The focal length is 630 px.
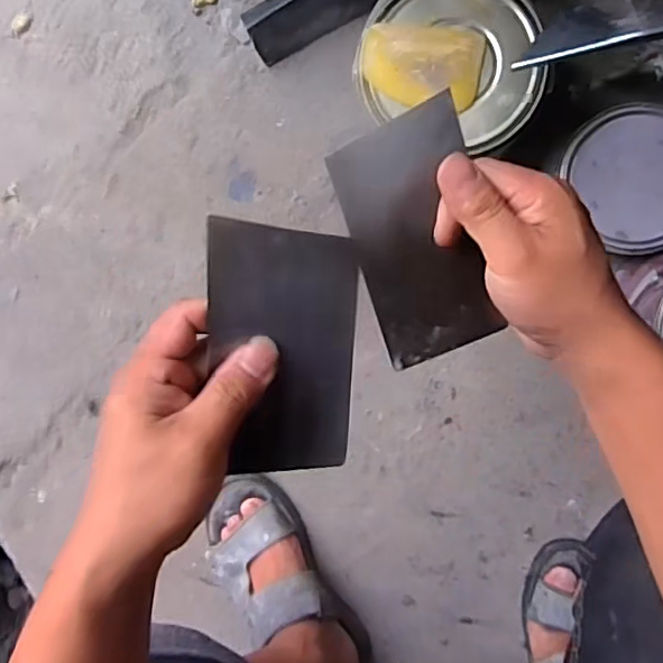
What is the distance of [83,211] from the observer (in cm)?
73.0

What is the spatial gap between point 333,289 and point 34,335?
582 millimetres

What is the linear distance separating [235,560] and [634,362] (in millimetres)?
540

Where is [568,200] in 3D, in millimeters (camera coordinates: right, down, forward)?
(115, -65, 298)

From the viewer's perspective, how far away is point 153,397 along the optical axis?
28.8 centimetres

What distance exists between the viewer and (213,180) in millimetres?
699

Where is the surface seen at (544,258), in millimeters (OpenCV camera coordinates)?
(100, -36, 290)

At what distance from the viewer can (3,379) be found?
0.776m

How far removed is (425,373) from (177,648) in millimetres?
356

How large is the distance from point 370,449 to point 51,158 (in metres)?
0.514

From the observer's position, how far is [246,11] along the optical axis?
66.5cm

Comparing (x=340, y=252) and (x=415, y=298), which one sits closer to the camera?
(x=340, y=252)

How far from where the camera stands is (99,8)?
0.725 metres

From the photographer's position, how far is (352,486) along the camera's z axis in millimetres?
741

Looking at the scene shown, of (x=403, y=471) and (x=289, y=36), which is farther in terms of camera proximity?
(x=403, y=471)

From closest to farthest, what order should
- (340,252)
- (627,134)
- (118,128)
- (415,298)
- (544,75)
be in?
(340,252)
(415,298)
(544,75)
(627,134)
(118,128)

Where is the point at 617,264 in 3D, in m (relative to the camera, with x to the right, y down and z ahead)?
(0.296, -0.073, 0.642)

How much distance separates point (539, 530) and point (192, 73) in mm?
644

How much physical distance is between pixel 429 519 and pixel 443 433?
10.0 cm

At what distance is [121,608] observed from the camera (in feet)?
0.958

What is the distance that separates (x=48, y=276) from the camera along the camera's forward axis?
75.1 cm

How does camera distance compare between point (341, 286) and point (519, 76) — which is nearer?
point (341, 286)

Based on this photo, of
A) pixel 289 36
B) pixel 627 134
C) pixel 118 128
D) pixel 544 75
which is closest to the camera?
pixel 544 75
